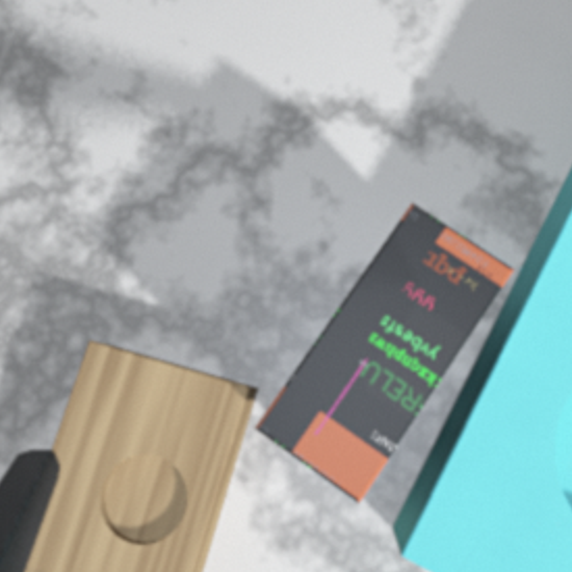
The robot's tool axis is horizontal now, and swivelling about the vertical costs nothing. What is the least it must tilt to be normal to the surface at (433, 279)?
90 degrees
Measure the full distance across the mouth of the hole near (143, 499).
2.4 centimeters
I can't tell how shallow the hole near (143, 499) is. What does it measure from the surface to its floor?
0.4 centimeters
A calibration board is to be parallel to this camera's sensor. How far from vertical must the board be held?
79 degrees
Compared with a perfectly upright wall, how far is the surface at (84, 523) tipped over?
90 degrees
